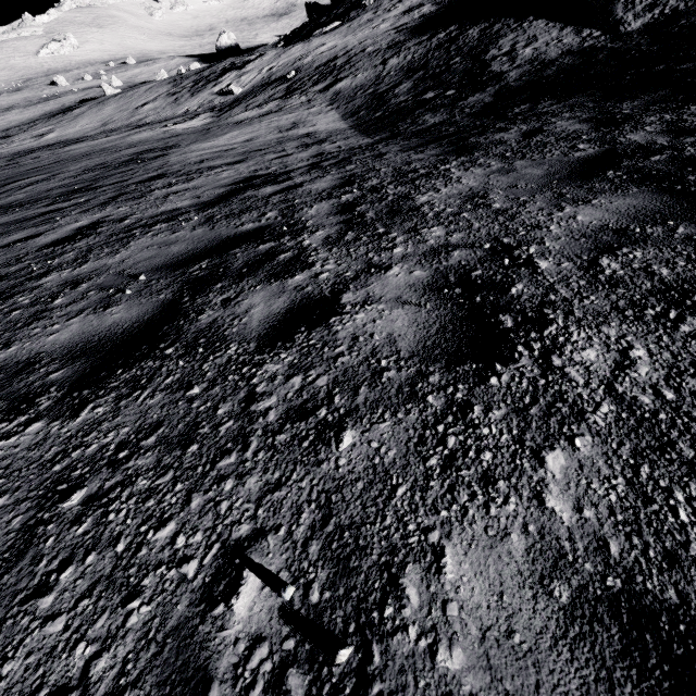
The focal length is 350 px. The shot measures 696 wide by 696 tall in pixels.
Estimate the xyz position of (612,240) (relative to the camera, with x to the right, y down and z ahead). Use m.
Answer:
(1.78, -0.72, 2.34)

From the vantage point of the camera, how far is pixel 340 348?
188 centimetres

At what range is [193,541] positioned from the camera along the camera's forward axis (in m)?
1.15

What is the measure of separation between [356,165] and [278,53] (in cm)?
3159

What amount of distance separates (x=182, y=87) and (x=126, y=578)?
38339 mm

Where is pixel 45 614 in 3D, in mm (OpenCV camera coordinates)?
(-914, 805, 1050)

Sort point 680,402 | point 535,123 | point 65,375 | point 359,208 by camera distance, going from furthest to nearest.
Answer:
1. point 535,123
2. point 359,208
3. point 65,375
4. point 680,402

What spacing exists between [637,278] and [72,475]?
2962 mm

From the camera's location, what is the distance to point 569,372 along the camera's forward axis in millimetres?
1469

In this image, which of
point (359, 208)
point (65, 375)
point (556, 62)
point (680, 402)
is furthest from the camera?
point (556, 62)

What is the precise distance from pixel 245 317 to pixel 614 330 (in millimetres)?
2072

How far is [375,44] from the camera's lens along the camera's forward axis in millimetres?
22047

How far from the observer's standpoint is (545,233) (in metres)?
2.62

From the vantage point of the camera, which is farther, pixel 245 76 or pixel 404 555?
pixel 245 76

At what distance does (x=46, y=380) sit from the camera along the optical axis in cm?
212

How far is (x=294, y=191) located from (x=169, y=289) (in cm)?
309

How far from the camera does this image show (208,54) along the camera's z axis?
70.8 meters

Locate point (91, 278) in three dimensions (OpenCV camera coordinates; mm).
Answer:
(-2548, -687, 3463)

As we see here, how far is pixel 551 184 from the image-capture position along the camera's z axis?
139 inches

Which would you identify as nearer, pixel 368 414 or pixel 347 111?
pixel 368 414

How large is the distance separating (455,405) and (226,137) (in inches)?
593

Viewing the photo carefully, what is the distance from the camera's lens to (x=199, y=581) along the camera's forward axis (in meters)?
1.05

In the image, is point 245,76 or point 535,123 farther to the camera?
point 245,76
